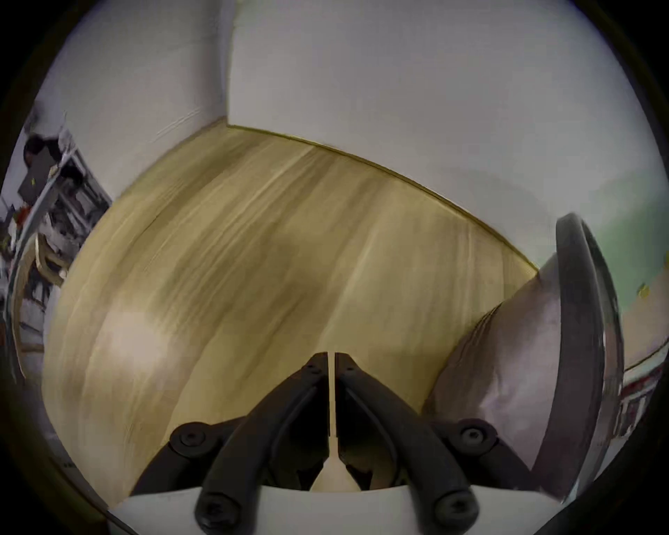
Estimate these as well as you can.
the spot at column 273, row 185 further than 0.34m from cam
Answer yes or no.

No.

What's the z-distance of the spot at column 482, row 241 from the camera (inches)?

9.6in.

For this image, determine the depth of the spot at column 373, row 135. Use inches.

9.1in.

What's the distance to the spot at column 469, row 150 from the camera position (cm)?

19.2cm.

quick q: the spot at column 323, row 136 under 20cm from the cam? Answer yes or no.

No.

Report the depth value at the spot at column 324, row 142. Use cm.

26.5cm.

